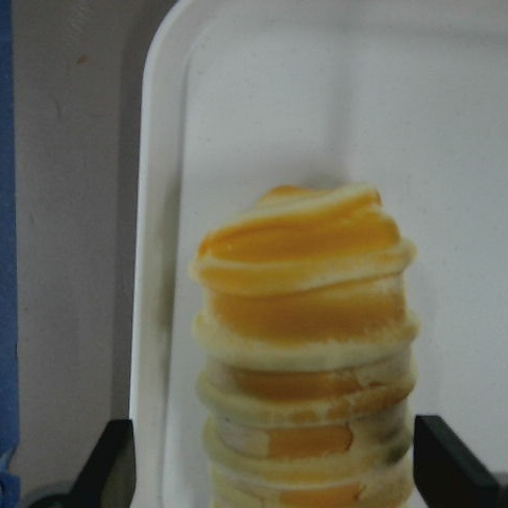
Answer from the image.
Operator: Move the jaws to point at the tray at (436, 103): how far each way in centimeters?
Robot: 4.9 to the right; 10.5 up
